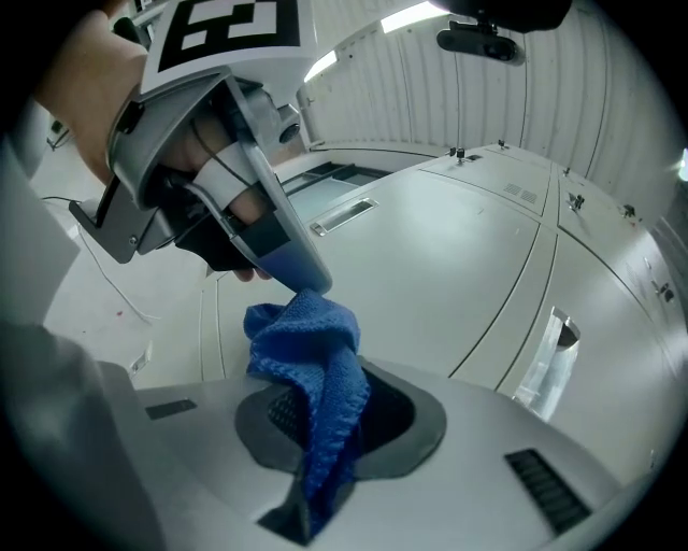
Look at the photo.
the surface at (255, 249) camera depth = 2.9 in.
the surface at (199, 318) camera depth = 7.0 in.
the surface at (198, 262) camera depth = 42.5 in.
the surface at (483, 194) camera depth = 8.2 in.
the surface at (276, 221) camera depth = 2.7 in.
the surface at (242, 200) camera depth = 2.4 in.
